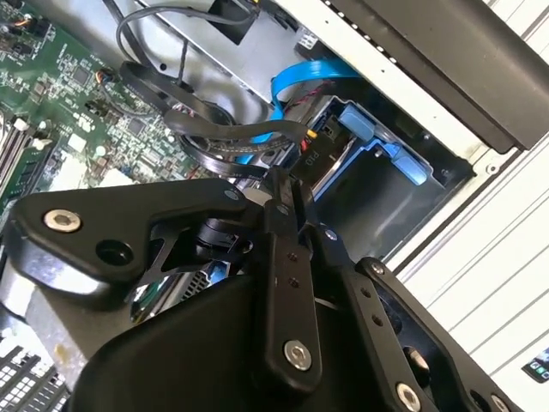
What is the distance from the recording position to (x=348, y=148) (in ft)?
0.532

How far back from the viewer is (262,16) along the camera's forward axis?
18.9 centimetres

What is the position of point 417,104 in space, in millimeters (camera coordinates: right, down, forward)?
(57, -39, 133)

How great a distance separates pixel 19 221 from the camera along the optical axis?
0.065 metres

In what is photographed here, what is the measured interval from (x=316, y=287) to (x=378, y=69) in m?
0.085

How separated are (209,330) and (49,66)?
0.312m

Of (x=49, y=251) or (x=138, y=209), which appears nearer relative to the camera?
(x=49, y=251)

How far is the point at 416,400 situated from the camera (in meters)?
0.066

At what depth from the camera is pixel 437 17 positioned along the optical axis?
0.124 meters

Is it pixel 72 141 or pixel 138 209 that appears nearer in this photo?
pixel 138 209

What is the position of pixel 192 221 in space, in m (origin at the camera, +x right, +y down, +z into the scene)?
(-0.023, 0.005, 0.098)

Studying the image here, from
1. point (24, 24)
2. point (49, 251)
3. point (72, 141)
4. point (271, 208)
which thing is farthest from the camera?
point (72, 141)

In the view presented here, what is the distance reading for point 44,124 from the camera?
292mm

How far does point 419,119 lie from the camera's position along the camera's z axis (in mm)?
135

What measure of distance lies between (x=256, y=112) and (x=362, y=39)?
175 mm

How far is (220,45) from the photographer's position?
19.6cm

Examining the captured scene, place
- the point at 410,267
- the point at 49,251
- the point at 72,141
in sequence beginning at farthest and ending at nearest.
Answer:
the point at 410,267, the point at 72,141, the point at 49,251

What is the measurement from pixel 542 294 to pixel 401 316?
331mm

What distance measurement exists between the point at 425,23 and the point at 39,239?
5.46 inches

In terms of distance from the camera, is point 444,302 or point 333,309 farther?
point 444,302

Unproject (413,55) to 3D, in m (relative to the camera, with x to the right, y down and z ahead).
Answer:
(0.053, -0.057, 0.128)

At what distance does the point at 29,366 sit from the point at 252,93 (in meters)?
0.345

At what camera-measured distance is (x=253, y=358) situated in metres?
0.066
